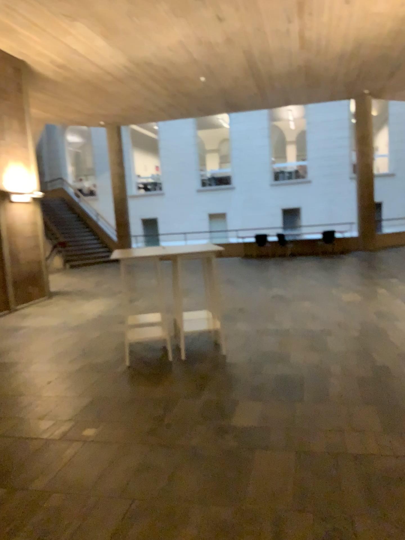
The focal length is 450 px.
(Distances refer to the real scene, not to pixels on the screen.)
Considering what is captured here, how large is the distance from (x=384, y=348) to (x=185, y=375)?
2092mm

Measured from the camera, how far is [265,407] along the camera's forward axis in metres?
3.57

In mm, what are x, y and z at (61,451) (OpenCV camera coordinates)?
(-977, 1257, 3123)

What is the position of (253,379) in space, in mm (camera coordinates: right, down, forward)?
(456, 1018, 4160)

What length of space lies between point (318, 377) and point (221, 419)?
1.14 meters

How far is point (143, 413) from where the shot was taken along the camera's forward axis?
3.62m

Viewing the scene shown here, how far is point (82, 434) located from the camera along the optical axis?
3.34 metres

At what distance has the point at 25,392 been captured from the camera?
13.9 ft

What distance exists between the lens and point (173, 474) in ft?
9.00

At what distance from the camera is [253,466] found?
2773 mm

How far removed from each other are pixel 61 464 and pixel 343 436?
188 centimetres

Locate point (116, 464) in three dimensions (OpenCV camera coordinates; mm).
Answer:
(-560, 1254, 2914)

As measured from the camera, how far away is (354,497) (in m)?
2.43

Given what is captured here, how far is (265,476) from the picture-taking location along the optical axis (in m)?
2.66

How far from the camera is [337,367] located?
14.2ft
